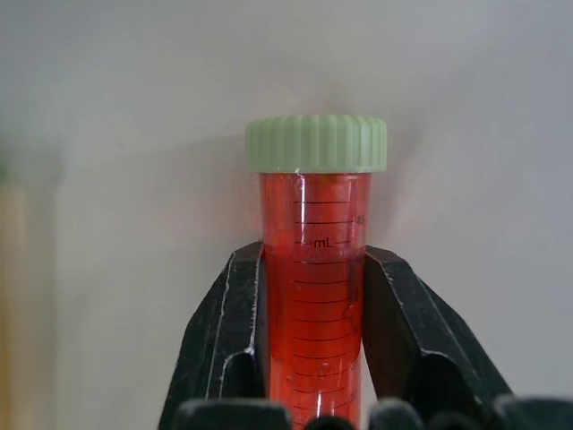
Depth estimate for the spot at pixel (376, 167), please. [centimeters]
8.3
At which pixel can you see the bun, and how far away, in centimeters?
Not found
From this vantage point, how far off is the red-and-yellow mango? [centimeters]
Can't see any red-and-yellow mango
